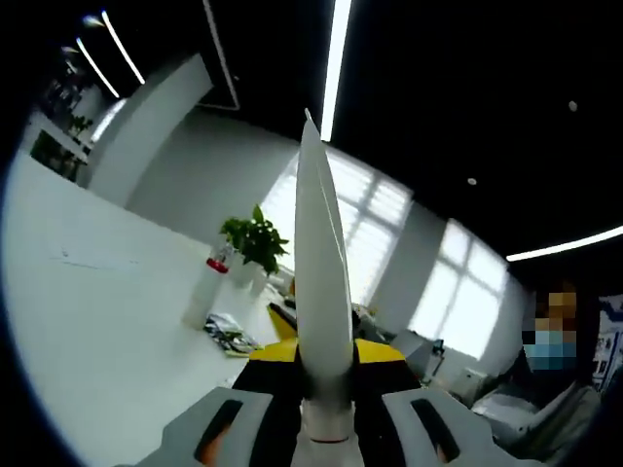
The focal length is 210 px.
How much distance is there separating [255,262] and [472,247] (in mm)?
3107

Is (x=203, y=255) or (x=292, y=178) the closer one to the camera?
(x=203, y=255)

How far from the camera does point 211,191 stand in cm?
245.8

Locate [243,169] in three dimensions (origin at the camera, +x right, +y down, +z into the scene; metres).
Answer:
(-1.064, -1.041, 2.541)

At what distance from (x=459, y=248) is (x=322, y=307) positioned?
3215 millimetres

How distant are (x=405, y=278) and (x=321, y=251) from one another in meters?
2.643

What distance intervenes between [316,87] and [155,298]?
8.469 ft

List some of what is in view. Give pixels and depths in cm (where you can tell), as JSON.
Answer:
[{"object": "white table", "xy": [88, 332]}, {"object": "red cap", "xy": [216, 265], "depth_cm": 30.7}, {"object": "white tube", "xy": [321, 253], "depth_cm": 9.3}, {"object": "green plant", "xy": [256, 239], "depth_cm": 94.2}]

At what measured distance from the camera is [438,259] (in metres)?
2.513

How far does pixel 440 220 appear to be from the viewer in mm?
2653

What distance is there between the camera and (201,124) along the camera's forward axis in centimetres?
266.3

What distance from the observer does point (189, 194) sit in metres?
2.431

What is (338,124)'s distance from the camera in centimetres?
238.8

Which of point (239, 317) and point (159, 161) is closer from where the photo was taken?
point (239, 317)

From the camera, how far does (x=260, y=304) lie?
76.1cm

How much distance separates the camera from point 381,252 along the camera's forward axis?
8.385 feet

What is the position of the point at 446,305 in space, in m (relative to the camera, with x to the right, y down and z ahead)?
(1.718, 0.814, 2.392)

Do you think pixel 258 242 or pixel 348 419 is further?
pixel 258 242
